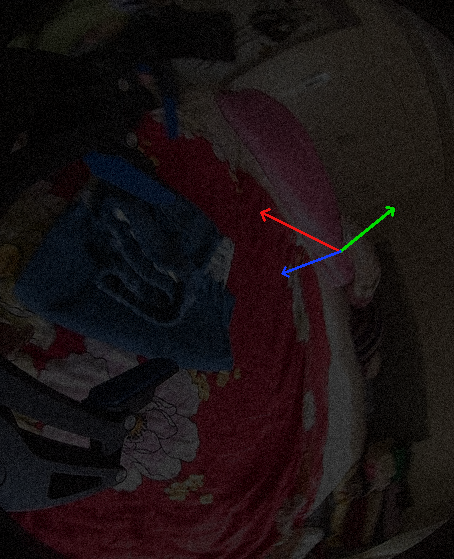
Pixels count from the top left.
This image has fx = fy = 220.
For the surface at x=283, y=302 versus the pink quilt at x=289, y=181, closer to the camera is the surface at x=283, y=302.
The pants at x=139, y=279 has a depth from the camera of 171 millimeters.
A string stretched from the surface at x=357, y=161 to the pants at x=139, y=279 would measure 2816 millimeters.
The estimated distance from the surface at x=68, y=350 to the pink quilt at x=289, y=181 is 824 millimeters.
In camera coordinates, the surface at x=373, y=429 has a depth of 1167 millimeters.
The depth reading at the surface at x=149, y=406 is 163 millimeters.
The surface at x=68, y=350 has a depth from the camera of 130 millimeters.
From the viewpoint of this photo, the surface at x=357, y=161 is 1987 millimeters away.
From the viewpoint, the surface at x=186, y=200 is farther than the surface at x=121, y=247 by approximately 89 millimeters.
